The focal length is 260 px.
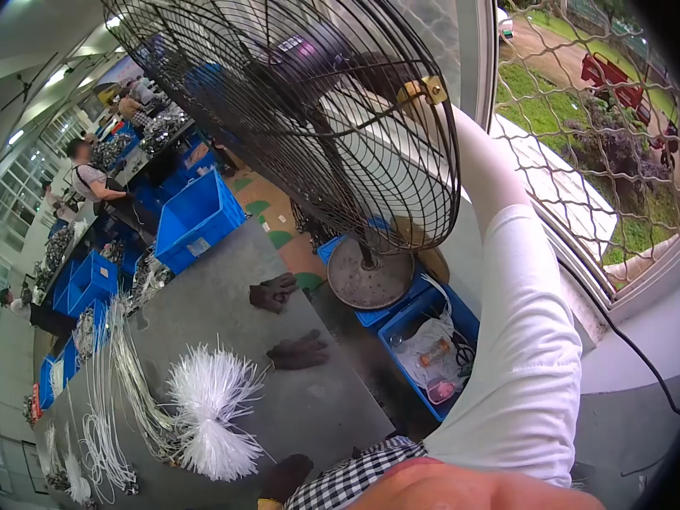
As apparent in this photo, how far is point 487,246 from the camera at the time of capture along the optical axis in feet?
0.789

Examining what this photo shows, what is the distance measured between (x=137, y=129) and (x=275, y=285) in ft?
11.462

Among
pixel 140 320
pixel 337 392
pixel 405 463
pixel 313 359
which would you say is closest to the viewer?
pixel 405 463

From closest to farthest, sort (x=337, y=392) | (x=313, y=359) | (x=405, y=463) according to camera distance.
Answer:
(x=405, y=463)
(x=337, y=392)
(x=313, y=359)

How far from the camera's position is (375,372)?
4.267 ft

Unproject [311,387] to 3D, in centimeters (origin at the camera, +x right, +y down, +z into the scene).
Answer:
(-7.7, 38.9, 69.2)

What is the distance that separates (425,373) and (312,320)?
796 mm

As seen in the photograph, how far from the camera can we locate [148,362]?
81.3 cm

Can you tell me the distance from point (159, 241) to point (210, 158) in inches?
67.12

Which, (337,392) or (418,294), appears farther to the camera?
(418,294)

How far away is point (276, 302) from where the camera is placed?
0.825 metres

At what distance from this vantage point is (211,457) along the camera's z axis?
47.4 cm

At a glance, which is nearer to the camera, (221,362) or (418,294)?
(221,362)

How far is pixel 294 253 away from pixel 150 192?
6.054ft

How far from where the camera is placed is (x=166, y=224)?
3.546ft

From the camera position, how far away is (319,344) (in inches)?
29.52

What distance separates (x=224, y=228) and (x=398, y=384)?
1130mm

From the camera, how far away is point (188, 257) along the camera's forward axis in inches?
41.09

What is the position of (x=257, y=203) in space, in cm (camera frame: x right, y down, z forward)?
(-70.9, -44.5, 214.3)

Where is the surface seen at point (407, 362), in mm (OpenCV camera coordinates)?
(360, 557, 1249)

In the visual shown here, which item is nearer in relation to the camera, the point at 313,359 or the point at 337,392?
the point at 337,392

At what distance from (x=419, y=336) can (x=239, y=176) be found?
2232 mm

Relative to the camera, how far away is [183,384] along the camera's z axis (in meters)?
0.621
